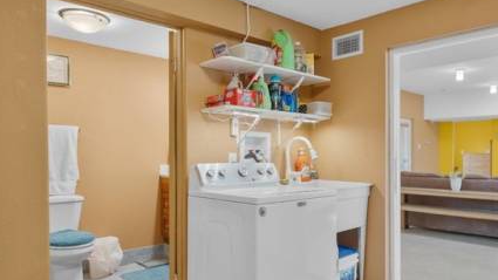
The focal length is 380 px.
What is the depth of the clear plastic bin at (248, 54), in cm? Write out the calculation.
Edge pixels: (229, 48), (275, 58)
True size ≈ 33.0 cm
Size in the image = √((275 - 229)² + (58 - 48)²) = 47 px
Depth = focal length × true size / size in the image = 380 × 33.0 / 47 = 266.8 cm
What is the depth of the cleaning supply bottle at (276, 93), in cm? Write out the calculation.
Edge pixels: (275, 75), (276, 109)
True size ≈ 26.4 cm
Size in the image = √((276 - 275)² + (109 - 75)²) = 34 px
Depth = focal length × true size / size in the image = 380 × 26.4 / 34 = 295.1 cm
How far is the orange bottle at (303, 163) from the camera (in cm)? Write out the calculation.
Edge pixels: (301, 149), (303, 182)
True size ≈ 28.5 cm
Size in the image = √((303 - 301)² + (182 - 149)²) = 33 px
Depth = focal length × true size / size in the image = 380 × 28.5 / 33 = 328.2 cm
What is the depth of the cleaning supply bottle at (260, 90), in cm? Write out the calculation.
Edge pixels: (258, 76), (267, 109)
True size ≈ 25.3 cm
Size in the image = √((267 - 258)² + (109 - 76)²) = 34 px
Depth = focal length × true size / size in the image = 380 × 25.3 / 34 = 282.8 cm
